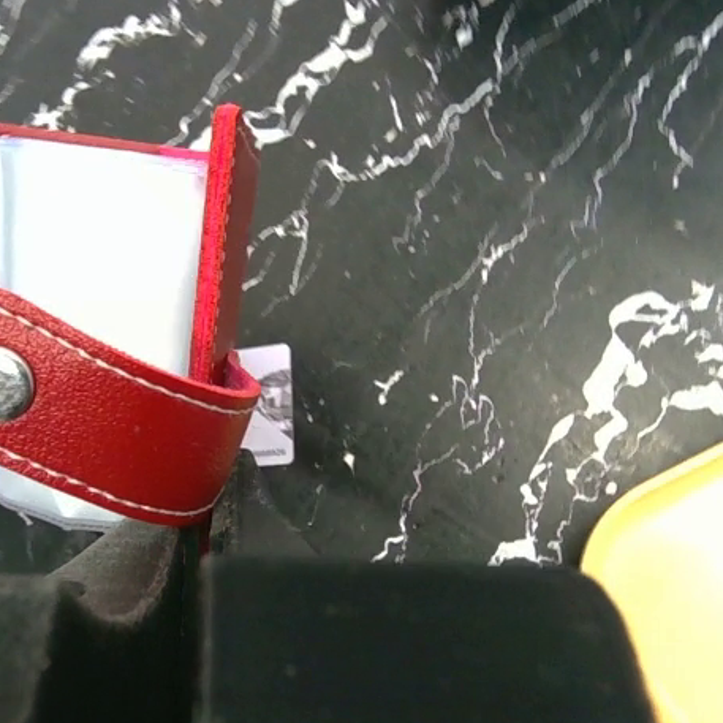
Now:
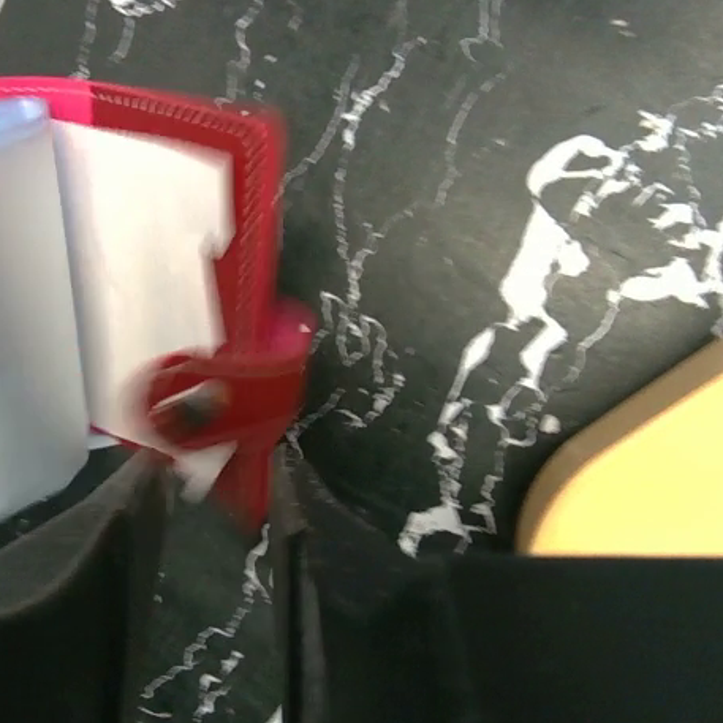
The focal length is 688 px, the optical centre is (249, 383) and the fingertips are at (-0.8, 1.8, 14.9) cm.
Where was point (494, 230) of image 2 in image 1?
[581, 348]
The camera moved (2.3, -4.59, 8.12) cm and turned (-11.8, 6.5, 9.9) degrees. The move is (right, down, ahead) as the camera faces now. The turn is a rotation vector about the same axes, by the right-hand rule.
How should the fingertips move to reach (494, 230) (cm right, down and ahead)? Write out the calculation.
Match in image 1: (581, 348)
Lens distortion: small
Corrected for the turn = (581, 348) rotated by (11.8, -6.5, -9.9) degrees = (478, 157)
Disparity in y = 157 - 230 = -73 px
Pixels from centre = 157 - 383 = -226 px
Depth = (focal length × move down - pixels from centre × move ahead) / disparity = (688 × (-4.59) - (-226) × 8.12) / (-73) = (-3157.92 - (-1835.12)) / (-73) = -1322.8 / (-73) = 18.1 cm
Right of the camera = (x - centre x) × depth / focal length = (494 - 249) × 18.1 / 688 = 6.4 cm
Down from the camera = (y - centre y) × depth / focal length = (230 - 383) × 18.1 / 688 = -4.0 cm
From the fingertips = (right, down, depth) - fingertips = (6.4, -4.0, 18.1) - (-0.8, 1.8, 14.9) = (7.2, -5.8, 3.2) cm
Between the fingers? no
